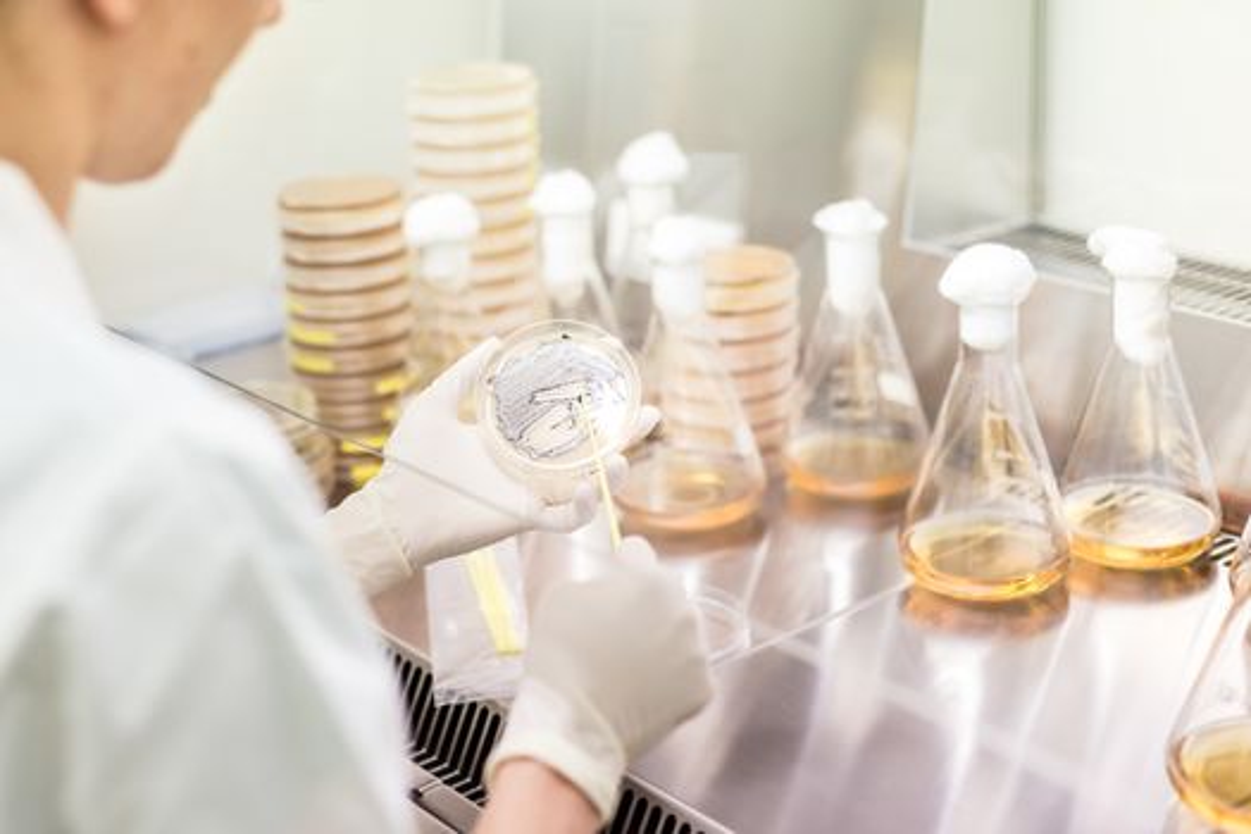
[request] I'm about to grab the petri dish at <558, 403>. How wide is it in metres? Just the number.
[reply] 0.1
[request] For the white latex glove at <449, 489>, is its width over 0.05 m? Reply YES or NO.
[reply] YES.
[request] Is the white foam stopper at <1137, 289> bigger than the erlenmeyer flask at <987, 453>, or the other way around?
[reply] erlenmeyer flask
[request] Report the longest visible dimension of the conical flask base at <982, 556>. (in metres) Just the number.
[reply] 0.1
